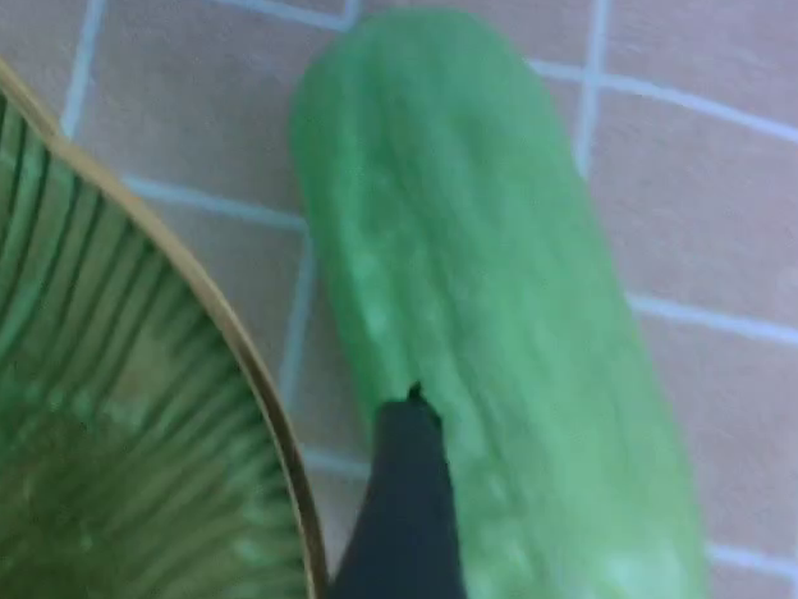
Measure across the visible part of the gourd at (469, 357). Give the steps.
Real size ≈ 4.4 cm
Opposite edges: (360, 398), (626, 299)
Apparent size = √((626 - 360)² + (398 - 299)²) = 284 px
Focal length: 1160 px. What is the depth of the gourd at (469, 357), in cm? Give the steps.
Depth = focal length · real size / apparent size = 1160 · 4.4 / 284 = 18.0 cm
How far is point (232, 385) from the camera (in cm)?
17.6
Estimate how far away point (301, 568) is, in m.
0.172
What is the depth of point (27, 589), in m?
0.185
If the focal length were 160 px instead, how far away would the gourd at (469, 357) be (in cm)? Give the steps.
Depth = focal length · real size / apparent size = 160 · 4.4 / 284 = 2.5 cm
